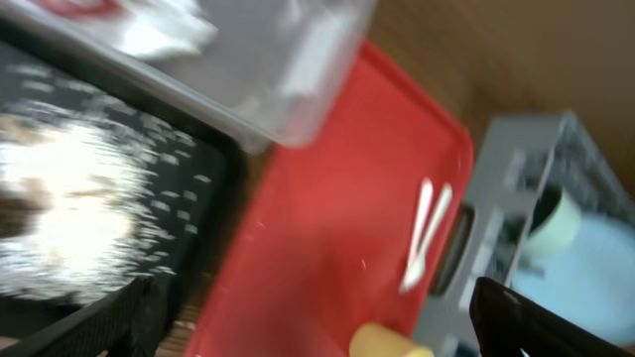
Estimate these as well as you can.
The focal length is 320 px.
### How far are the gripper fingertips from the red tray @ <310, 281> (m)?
around 0.287 metres

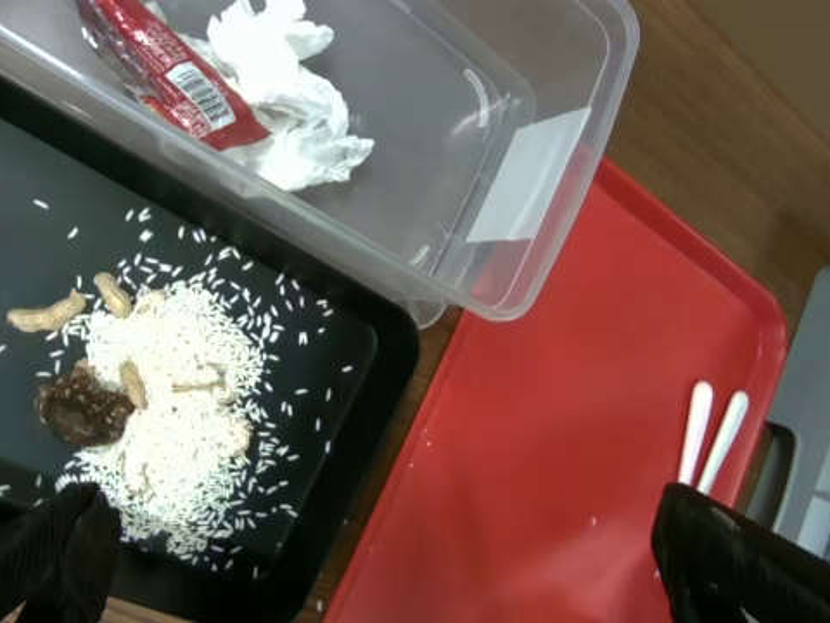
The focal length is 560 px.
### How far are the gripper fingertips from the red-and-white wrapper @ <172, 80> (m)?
around 0.225 metres

